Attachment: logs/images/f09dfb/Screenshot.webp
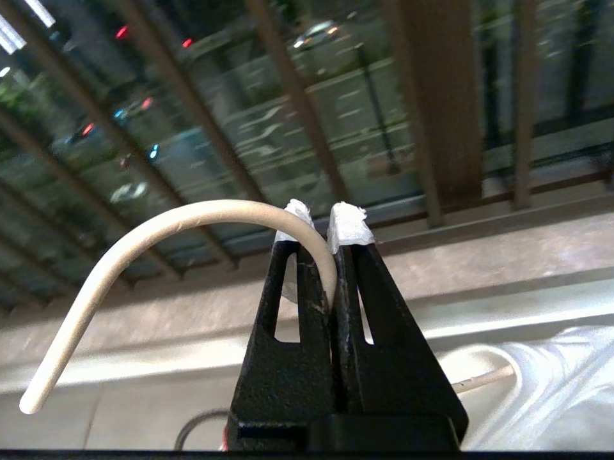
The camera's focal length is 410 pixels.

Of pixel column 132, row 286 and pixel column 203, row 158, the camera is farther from pixel column 132, row 286.
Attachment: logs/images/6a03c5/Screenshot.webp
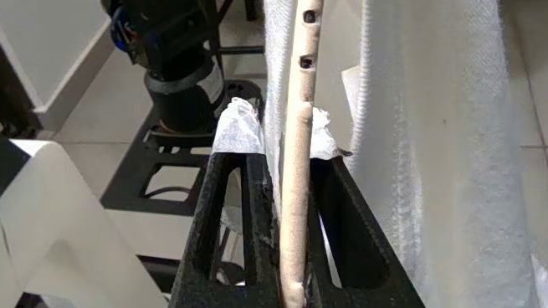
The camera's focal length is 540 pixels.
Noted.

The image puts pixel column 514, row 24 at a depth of 149.0 centimetres.
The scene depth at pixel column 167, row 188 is 58.1 centimetres.
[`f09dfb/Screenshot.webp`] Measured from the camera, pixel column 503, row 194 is 69.3 centimetres away.
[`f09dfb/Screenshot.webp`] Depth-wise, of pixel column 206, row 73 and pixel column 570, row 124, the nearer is pixel column 206, row 73.
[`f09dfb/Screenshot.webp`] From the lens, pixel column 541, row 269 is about 65.3 centimetres away.
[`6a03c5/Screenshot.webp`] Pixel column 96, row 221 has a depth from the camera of 36.9 centimetres.
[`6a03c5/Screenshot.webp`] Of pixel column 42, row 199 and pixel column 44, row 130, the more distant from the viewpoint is pixel column 44, row 130.
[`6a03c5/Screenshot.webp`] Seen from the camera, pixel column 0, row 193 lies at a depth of 28.6 centimetres.
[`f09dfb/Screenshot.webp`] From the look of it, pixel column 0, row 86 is 50.8 centimetres from the camera.
